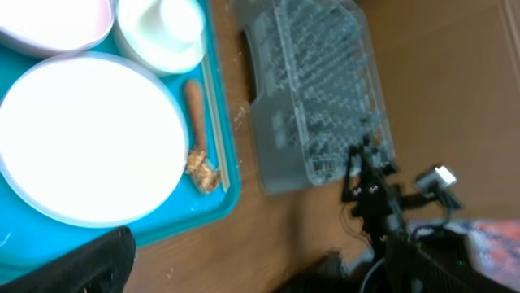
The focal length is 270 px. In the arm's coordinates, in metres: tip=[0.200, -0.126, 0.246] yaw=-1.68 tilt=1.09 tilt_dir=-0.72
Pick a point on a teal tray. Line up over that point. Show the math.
Teal tray: at (38, 238)
Spot straight below the gripper: (64, 240)
Error right in the picture ~ -0.021 m
Error up in the picture ~ 0.001 m
Picture right, in the arm's axes = (cos(yaw), sin(yaw)) = (cos(-1.68), sin(-1.68)) = (-0.109, -0.994)
Picture up, in the arm's axes = (-sin(yaw), cos(yaw)) = (0.994, -0.109)
Move = error right * picture right + error up * picture up = -0.021 * (-0.109, -0.994) + 0.001 * (0.994, -0.109) = (0.003, 0.021) m
Goal = tip + move = (0.200, -0.126) + (0.003, 0.021) = (0.203, -0.105) m
Distance to move = sqrt(0.003**2 + 0.021**2) = 0.021 m
Lined up before moving (within 0.02 m)? 0.021 >= 0.02, so no
